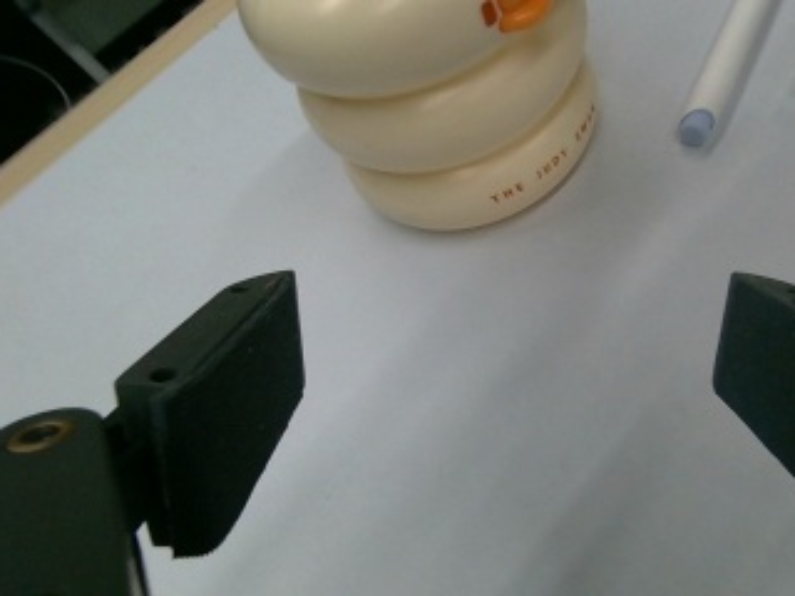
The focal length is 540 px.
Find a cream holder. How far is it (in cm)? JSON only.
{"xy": [453, 115], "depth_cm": 15.6}
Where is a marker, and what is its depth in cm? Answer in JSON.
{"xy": [736, 45], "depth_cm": 20.4}
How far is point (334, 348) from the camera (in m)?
0.201
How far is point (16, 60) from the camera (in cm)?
128.0
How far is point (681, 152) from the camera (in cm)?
19.9
